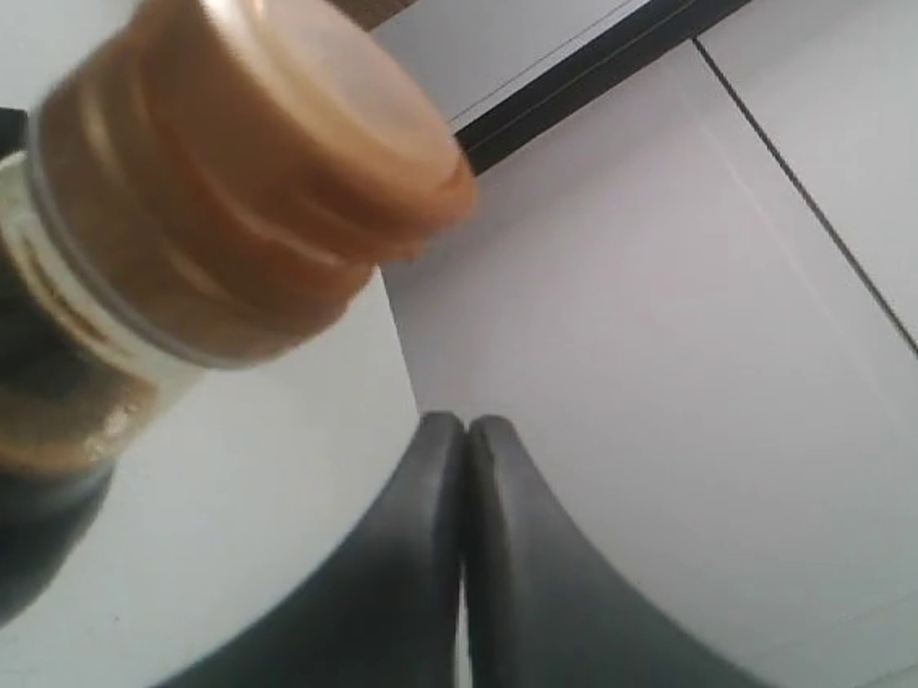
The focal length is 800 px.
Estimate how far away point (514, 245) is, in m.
1.226
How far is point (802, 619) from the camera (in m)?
0.851
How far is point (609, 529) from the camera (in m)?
0.985
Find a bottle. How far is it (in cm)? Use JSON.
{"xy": [226, 169], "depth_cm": 7.6}
